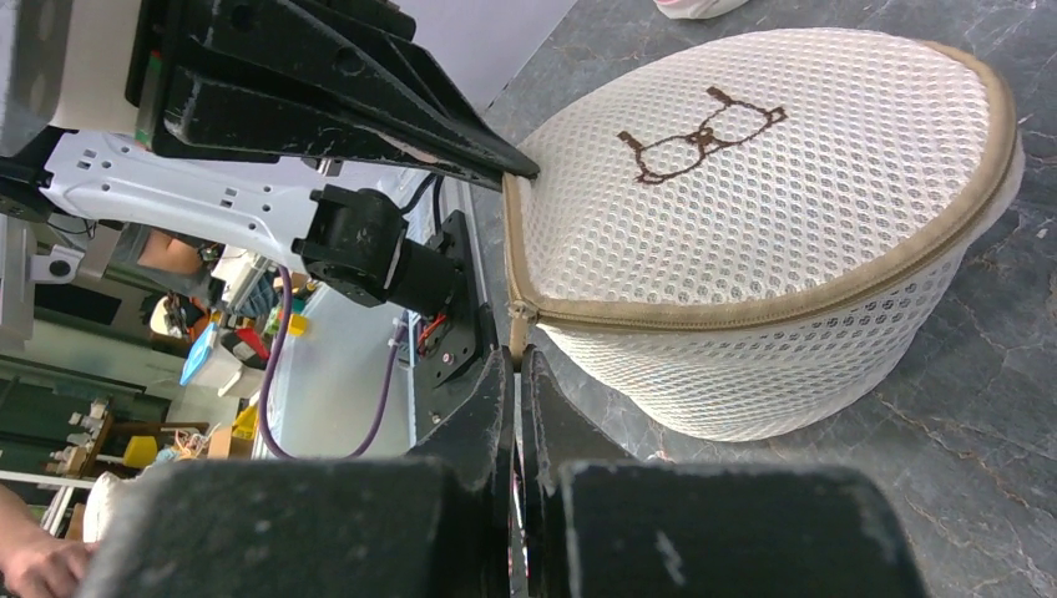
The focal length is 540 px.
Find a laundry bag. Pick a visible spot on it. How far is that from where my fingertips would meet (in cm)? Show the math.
Where the fingertips would meet: at (520, 361), depth ≈ 15.0 cm
Laundry bag: at (775, 181), depth ≈ 16.0 cm
Ahead = object depth − fingertip depth = 16.0 − 15.0 = 1.0 cm
Right of the fingertips ≈ 7.6 cm
Down from the fingertips ≈ -5.3 cm
Total distance = √(ahead² + right² + down²) = √(1.0² + 7.6² + (-5.3)²) = 9.3 cm
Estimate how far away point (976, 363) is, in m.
0.21
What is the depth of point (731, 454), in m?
0.27
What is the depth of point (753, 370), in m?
0.17
